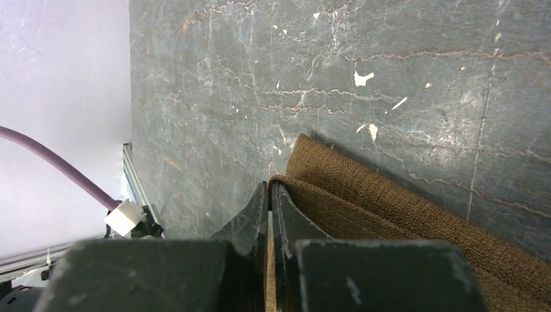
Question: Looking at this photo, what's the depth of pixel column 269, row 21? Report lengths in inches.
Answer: 7.1 in

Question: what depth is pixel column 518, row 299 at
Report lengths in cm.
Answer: 9.1 cm

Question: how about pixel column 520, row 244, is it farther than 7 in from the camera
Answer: no

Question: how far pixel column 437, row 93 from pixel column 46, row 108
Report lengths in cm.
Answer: 68.1 cm

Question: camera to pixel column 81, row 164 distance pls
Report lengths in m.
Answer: 0.649 m

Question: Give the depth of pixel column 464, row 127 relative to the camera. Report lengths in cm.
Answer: 10.0 cm

